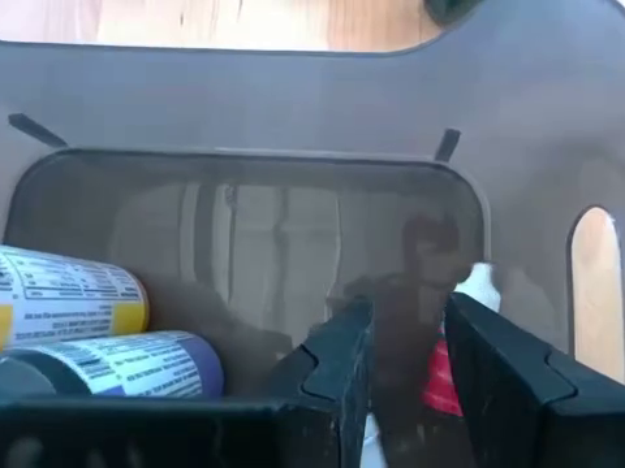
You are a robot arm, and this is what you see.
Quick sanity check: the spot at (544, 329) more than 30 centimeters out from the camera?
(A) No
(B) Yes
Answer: A
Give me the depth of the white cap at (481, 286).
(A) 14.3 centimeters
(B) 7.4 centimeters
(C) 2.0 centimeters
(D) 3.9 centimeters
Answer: A
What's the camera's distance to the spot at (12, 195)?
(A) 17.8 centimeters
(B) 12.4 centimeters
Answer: A
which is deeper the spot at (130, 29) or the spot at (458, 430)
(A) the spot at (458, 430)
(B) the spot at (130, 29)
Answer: B
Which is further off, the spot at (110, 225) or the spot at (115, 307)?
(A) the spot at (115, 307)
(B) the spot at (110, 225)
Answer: B
